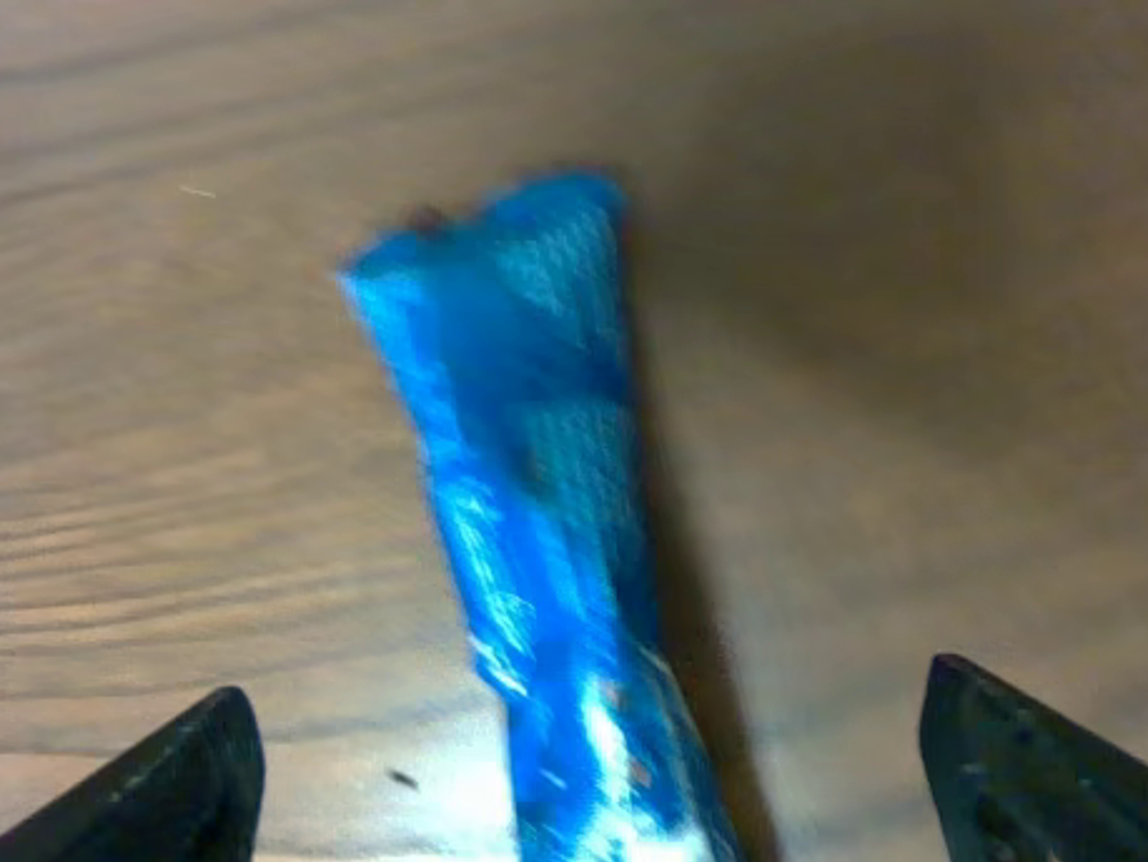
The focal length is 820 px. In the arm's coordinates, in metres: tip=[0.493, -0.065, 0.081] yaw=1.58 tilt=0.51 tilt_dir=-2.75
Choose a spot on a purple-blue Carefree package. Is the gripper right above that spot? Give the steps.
Purple-blue Carefree package: at (485, 291)
Where the gripper would land: (628, 653)
Gap right in the picture ≈ -0.028 m
Gap up in the picture ≈ 0.067 m
Picture right, in the arm's axes = (cos(yaw), sin(yaw)) = (cos(1.58), sin(1.58)) = (-0.009, 1.000)
Picture up, in the arm's axes = (-sin(yaw), cos(yaw)) = (-1.000, -0.009)
Move = gap right × picture right + gap up × picture up = -0.028 × (-0.009, 1.000) + 0.067 × (-1.000, -0.009) = (-0.067, -0.029) m
New position = tip + move = (0.493, -0.065) + (-0.067, -0.029) = (0.426, -0.094) m
Length of the move = √((-0.067)² + (-0.029)²) = 0.073 m
Lined up (within 0.02 m)? 0.073 ≥ 0.02, so no
